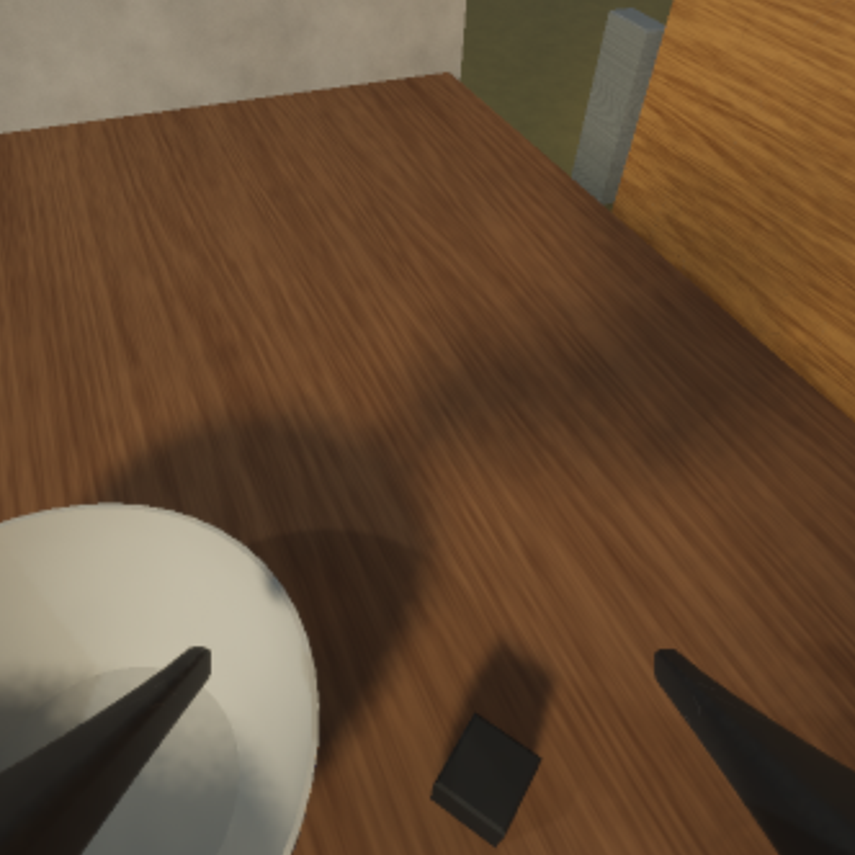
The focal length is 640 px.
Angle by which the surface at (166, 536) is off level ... 77 deg
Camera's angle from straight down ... 40 deg
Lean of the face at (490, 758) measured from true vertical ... 90 deg
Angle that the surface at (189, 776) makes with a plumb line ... 90 deg
